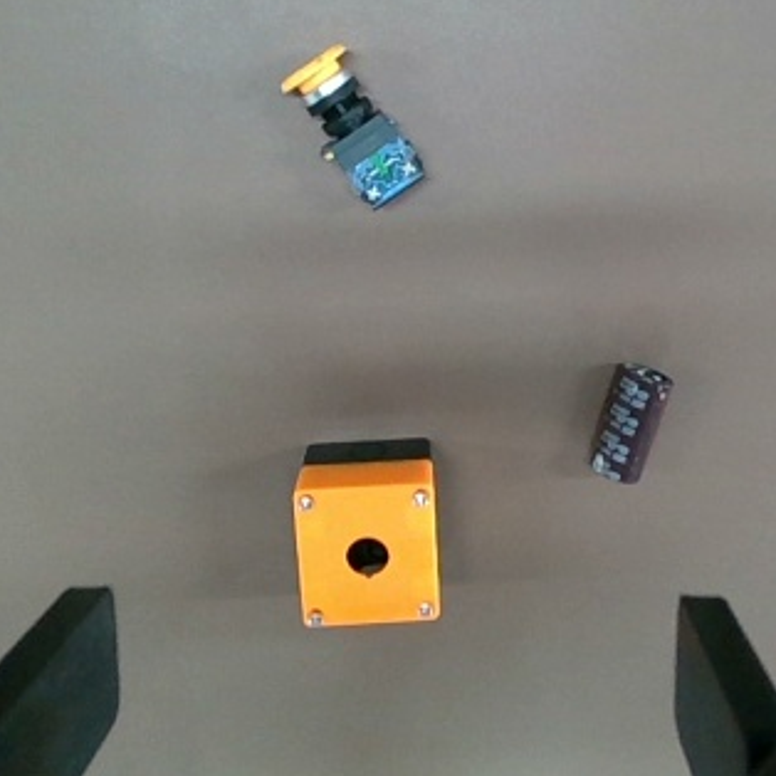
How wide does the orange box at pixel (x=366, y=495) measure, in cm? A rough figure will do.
7 cm, roughly.
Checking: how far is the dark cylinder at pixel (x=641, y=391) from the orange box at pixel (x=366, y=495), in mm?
My estimate is 158 mm.
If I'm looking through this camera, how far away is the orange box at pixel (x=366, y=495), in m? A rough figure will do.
0.49 m from the camera.
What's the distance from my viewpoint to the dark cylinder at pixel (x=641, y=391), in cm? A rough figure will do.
52 cm.
